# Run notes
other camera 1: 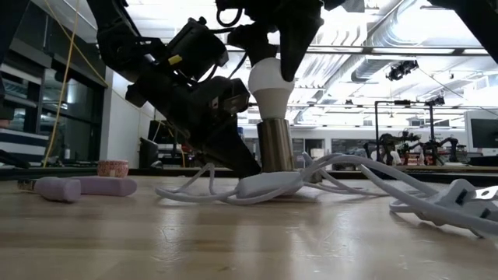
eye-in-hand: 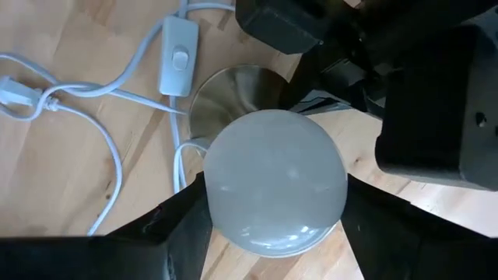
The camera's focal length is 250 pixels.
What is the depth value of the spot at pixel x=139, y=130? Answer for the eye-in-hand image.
244 mm.
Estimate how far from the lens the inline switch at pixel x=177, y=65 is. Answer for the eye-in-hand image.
214 mm.
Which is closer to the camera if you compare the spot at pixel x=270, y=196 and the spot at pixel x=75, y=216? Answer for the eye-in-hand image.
The spot at pixel x=270, y=196.
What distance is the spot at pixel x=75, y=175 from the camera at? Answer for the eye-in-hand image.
255 mm.
